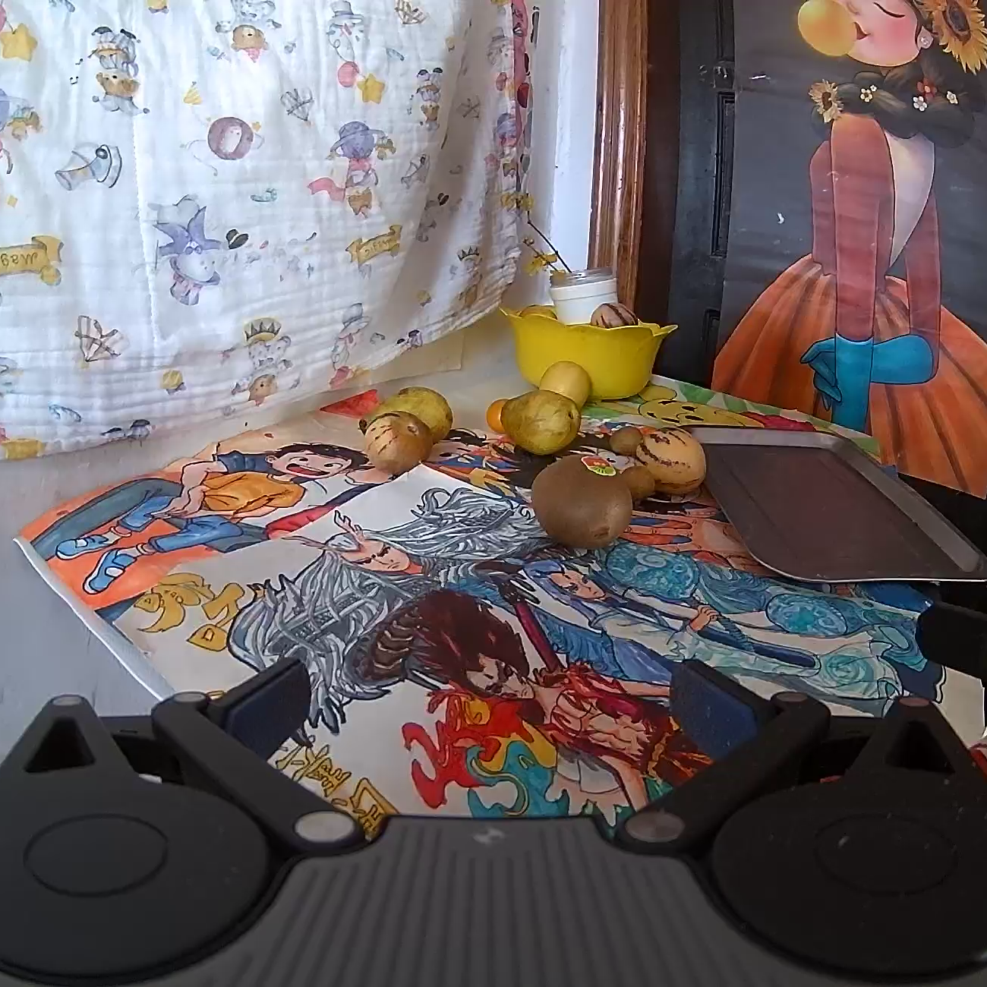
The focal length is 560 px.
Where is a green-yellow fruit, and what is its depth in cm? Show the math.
Pixel: (542, 423)
Edges: (508, 435), (577, 407)
Apparent size = sqrt((577 - 508)^2 + (435 - 407)^2) = 74 px
Real size: about 6.2 cm
Distance = focal length * real size / apparent size = 560 * 6.2 / 74 = 46.9 cm
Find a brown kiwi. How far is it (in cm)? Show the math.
Pixel: (584, 509)
Edges: (531, 502), (632, 502)
Apparent size = 632 - 531 = 101 px
Real size: about 5.6 cm
Distance = focal length * real size / apparent size = 560 * 5.6 / 101 = 31.0 cm
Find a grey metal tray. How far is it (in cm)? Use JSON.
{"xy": [816, 512], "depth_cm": 38.5}
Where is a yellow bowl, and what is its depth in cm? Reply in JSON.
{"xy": [618, 357], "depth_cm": 60.9}
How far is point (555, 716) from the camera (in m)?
0.194
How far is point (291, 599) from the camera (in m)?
0.241
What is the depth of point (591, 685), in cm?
21.2
